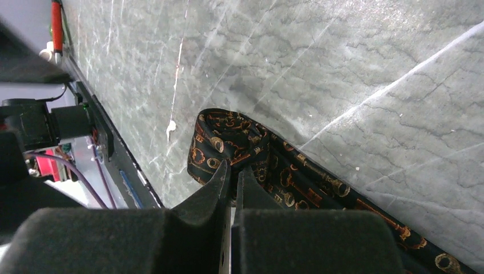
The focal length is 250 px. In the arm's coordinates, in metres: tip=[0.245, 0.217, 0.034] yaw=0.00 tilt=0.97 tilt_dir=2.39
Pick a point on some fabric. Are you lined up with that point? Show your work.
Fabric: pixel (230, 138)
Spot straight below the gripper: (266, 156)
Offset right in the image ≈ -0.001 m
Offset up in the image ≈ 0.018 m
Image right, in the arm's axes = (cos(yaw), sin(yaw)) = (cos(0.00), sin(0.00)) = (1.000, 0.000)
Image up, in the arm's axes = (-sin(yaw), cos(yaw)) = (0.000, 1.000)
Move = offset right · image right + offset up · image up = -0.001 · (1.000, 0.000) + 0.018 · (0.000, 1.000) = (-0.001, 0.018) m
Goal = tip + move = (0.245, 0.217) + (-0.001, 0.018) = (0.244, 0.235) m
Length of the move = √((-0.001)² + 0.018²) = 0.018 m
Lined up (within 0.02 m)? 0.018 < 0.02, so yes
